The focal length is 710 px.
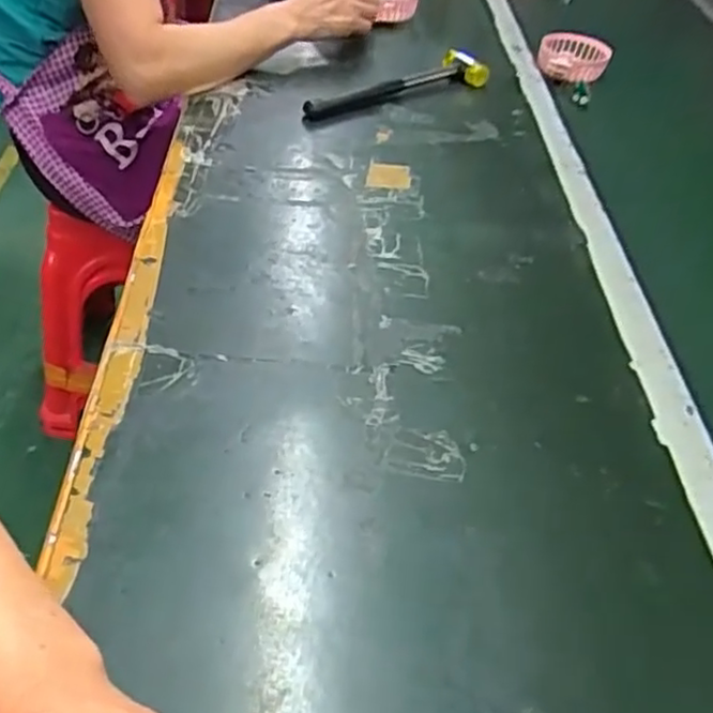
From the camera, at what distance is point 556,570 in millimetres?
432

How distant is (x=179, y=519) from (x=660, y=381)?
0.37m

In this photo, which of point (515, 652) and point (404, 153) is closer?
point (515, 652)

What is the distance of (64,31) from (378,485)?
27.57 inches

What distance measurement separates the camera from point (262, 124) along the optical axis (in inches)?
31.34

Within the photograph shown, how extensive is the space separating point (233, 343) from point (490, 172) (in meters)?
0.35

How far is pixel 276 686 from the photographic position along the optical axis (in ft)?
1.19

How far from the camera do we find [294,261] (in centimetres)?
62.5

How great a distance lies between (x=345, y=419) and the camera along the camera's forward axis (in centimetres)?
50.0

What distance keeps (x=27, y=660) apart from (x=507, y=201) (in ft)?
1.92

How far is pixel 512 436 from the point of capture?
51.1 cm

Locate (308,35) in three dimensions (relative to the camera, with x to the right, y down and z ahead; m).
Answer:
(-0.063, -0.383, 0.890)

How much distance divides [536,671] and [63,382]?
1.02m

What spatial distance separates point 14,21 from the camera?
0.81m

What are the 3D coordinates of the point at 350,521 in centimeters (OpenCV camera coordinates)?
(-0.5, 10.3, 44.0)

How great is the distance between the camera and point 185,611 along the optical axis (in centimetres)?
38.4

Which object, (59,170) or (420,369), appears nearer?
(420,369)

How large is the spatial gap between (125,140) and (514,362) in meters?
0.61

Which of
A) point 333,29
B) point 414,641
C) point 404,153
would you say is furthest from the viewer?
point 333,29

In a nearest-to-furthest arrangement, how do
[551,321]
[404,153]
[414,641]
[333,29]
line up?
[414,641] → [551,321] → [404,153] → [333,29]

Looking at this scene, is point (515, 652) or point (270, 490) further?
point (270, 490)

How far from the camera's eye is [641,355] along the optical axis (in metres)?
0.58

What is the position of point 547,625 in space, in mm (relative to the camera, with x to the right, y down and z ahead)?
(104, 151, 409)
